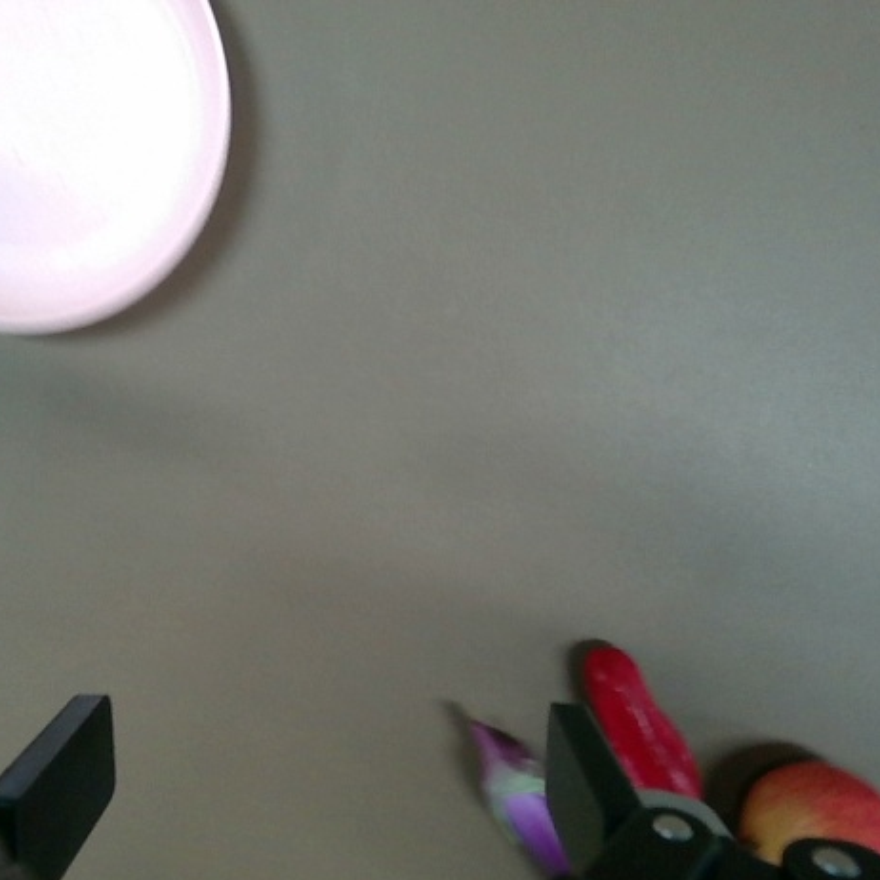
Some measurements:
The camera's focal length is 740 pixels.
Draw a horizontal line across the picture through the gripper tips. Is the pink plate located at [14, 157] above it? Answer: Yes.
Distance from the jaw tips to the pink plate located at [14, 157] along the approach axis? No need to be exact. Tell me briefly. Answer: 19 cm or so.
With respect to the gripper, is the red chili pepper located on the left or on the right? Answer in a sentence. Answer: For the red chili pepper, it's right.
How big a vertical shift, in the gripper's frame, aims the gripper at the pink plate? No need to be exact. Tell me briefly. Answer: 19 cm up relative to the gripper axis.
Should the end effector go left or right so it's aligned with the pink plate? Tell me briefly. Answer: Left!
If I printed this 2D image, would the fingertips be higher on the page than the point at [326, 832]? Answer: Yes.
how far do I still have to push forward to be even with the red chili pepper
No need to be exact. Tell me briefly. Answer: Close to 21 cm.
